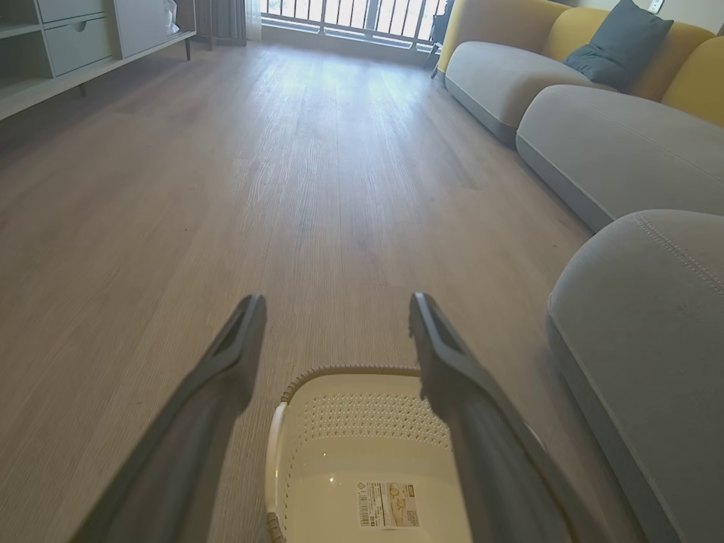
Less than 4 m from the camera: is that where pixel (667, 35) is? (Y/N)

Y

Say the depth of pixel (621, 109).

about 121.5 cm

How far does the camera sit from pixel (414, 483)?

about 52.6 cm

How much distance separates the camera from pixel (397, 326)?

about 77.3 cm

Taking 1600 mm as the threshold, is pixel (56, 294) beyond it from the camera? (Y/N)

N

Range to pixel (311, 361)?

about 66.8 cm

